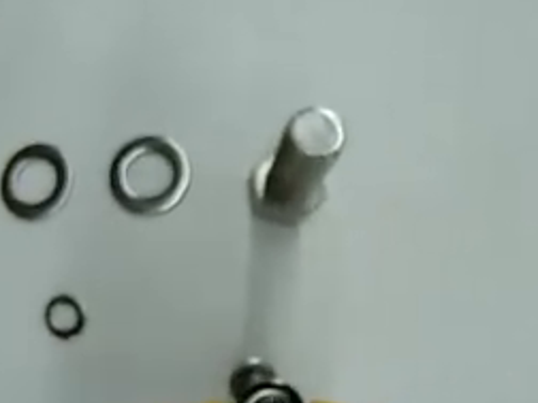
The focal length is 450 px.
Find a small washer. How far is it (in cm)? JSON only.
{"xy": [137, 201], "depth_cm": 19.1}
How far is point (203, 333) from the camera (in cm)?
18.1
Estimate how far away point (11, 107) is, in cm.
19.8
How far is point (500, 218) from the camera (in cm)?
20.3
